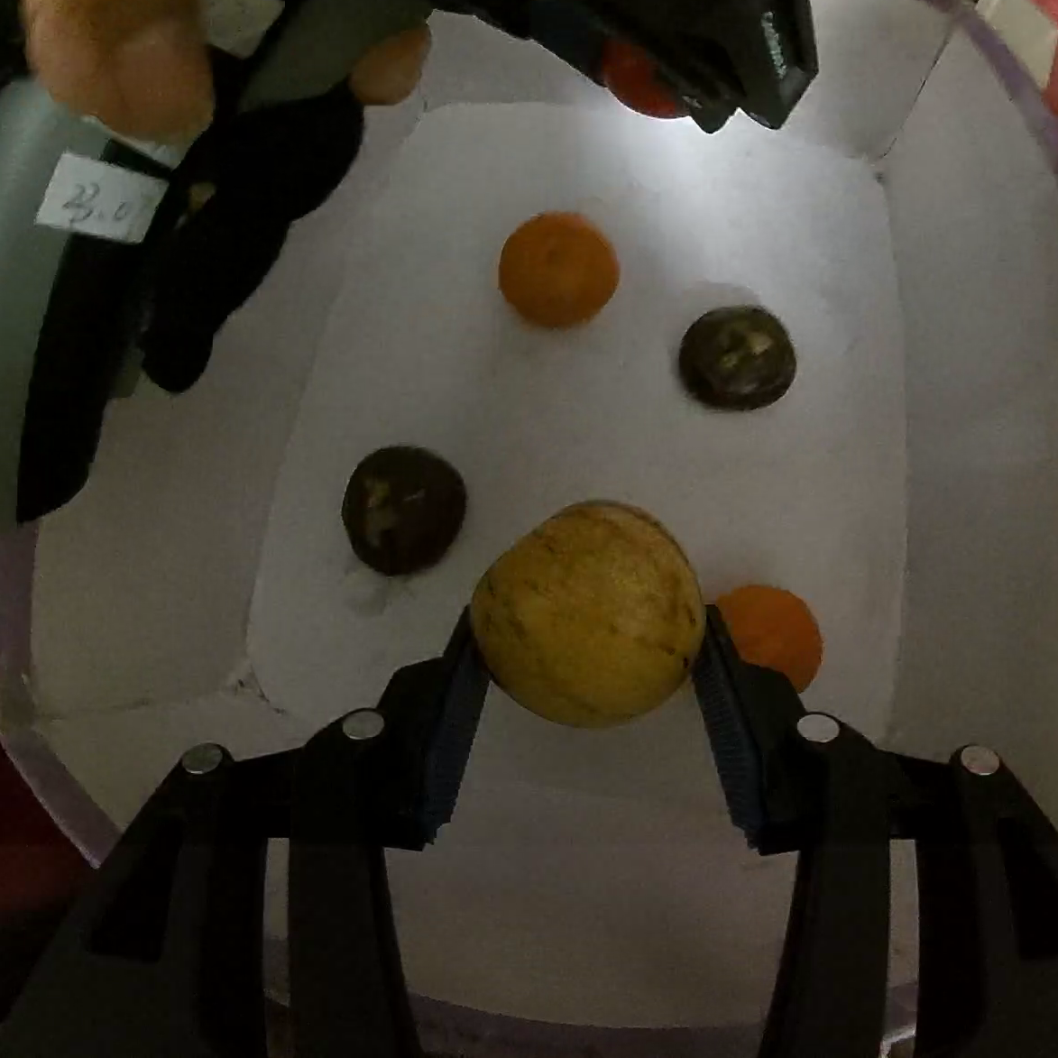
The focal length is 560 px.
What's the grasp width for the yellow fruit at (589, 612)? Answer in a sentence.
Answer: The true width of the yellow fruit at (589, 612) is 4.3 centimeters.
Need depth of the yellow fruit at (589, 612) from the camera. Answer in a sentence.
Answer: The range from the camera to the yellow fruit at (589, 612) is 9.4 centimeters.
